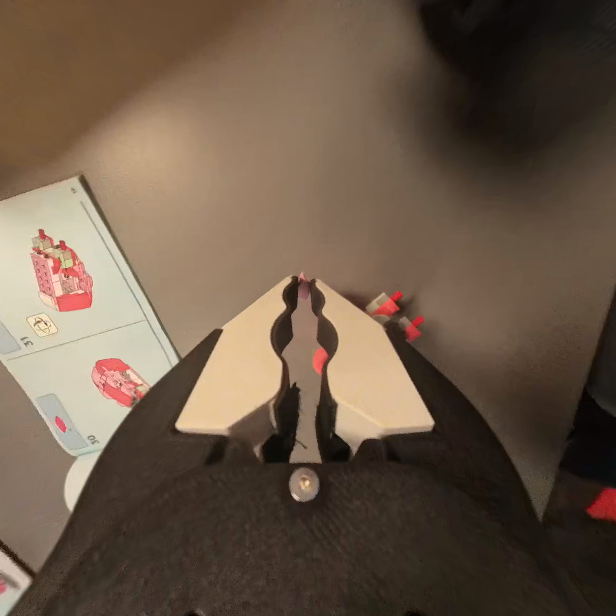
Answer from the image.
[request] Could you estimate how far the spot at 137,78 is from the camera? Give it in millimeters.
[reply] Approx. 141 mm.
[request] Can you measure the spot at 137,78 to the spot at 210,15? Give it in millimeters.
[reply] Approx. 51 mm.
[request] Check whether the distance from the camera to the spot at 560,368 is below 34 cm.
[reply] Yes.
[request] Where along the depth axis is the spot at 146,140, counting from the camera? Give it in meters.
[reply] Approx. 0.151 m.
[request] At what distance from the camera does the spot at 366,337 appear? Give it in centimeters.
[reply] Approx. 9.3 cm.
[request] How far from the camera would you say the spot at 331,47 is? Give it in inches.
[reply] Approx. 5.5 in.
